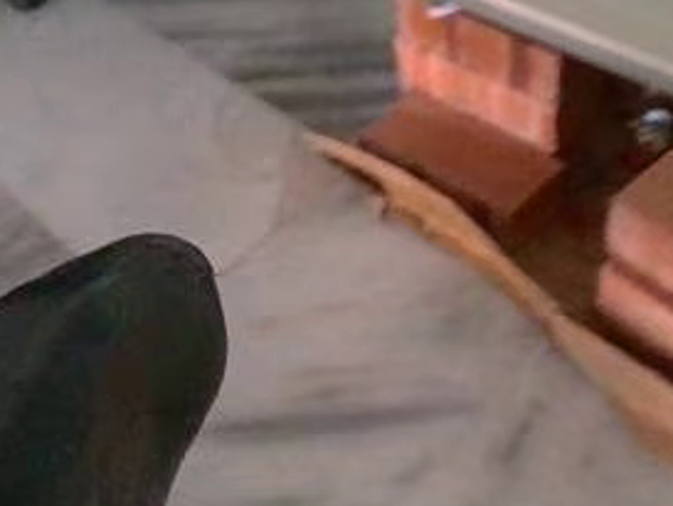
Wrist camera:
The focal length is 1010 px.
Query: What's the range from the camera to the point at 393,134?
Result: 1029 millimeters from the camera.
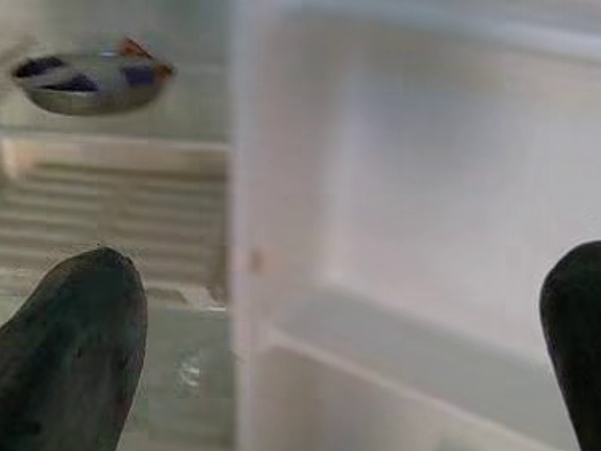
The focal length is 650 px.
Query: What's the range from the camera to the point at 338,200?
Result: 397 millimeters from the camera.
